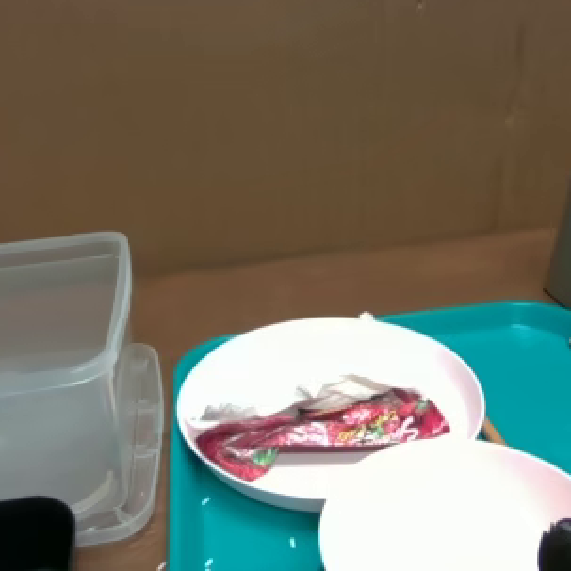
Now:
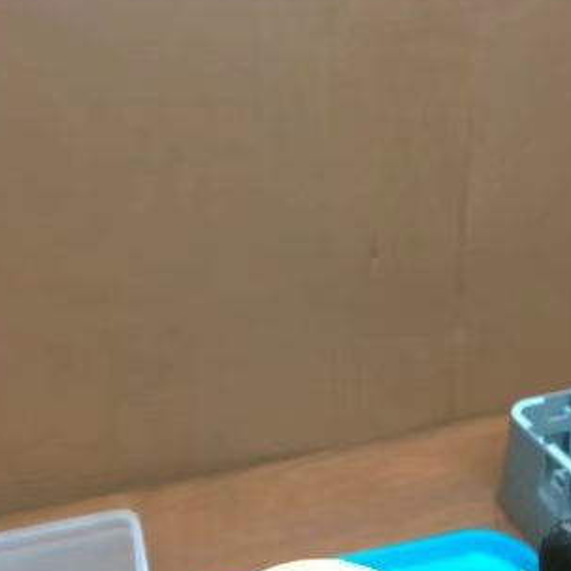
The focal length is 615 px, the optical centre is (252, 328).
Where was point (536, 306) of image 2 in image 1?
out of view
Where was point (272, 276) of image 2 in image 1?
[299, 14]
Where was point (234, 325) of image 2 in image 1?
[253, 76]
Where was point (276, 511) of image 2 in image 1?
[288, 294]
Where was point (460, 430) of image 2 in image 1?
[503, 238]
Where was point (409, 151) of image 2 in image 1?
out of view
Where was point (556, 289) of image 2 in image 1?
out of view
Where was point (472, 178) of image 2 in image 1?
out of view
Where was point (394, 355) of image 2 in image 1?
[435, 137]
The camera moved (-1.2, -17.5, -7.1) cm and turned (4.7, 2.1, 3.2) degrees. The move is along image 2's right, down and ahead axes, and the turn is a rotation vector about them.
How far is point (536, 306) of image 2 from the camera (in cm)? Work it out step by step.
In image 1: out of view, so can't triangulate
Depth by eye ≈ 68.9 cm
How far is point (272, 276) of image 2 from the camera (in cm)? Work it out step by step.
In image 1: (299, 14)
Lens distortion: small
Without the rotation = (299, 14) rotated by (-4.7, -2.1, -3.2) degrees = (260, 74)
Parallax in y = 74 − 276 = -202 px
Pixels from centre = 74 − 328 = -254 px
Depth = (focal length × move down − pixels from centre × move ahead) / parallax = (615 × (-17.5) − (-254) × (-7.1)) / (-202) = (-10762.5 − 1803.4) / (-202) = -12565.9 / (-202) = 62.2 cm
